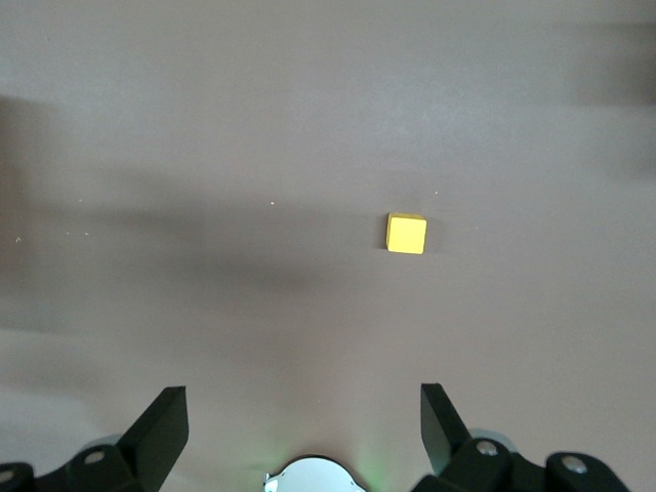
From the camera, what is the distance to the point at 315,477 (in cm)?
67.6

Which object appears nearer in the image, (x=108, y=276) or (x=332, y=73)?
(x=332, y=73)

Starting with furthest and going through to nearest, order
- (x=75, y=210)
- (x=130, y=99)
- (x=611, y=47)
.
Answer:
(x=75, y=210) → (x=130, y=99) → (x=611, y=47)

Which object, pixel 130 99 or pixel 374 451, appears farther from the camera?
pixel 374 451

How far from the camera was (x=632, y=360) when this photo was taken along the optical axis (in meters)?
0.62

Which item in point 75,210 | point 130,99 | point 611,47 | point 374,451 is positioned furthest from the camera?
point 374,451

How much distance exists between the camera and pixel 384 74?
0.56m

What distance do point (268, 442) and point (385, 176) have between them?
0.51m

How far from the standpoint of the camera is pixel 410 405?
672 mm

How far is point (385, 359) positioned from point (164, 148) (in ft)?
1.59

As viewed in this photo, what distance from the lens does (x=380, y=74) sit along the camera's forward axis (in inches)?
21.86

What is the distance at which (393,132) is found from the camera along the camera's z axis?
0.57 m

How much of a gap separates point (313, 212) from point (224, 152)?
0.528 feet

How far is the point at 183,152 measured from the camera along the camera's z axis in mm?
602

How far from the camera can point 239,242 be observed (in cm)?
62.9

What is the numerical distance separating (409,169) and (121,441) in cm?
52.9

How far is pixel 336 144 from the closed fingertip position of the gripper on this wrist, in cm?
46.9

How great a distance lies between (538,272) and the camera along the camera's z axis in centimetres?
60.1

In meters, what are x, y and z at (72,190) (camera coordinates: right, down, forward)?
(-0.415, -0.092, 0.631)

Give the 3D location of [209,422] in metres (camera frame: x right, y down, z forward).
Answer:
(-0.219, 0.317, 0.713)

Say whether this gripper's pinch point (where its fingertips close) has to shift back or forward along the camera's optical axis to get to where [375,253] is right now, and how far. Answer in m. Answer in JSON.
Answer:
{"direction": "forward", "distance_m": 0.452}

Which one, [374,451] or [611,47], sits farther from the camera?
[374,451]

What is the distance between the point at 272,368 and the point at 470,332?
335 mm

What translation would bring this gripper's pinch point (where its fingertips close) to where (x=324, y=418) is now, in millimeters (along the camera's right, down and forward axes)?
(0, 240, 528)

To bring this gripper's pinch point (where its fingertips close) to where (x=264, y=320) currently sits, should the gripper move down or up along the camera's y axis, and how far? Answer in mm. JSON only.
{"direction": "down", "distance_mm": 61}

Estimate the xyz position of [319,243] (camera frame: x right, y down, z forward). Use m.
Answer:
(-0.018, -0.007, 0.619)

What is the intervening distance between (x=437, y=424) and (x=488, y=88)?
1.771ft
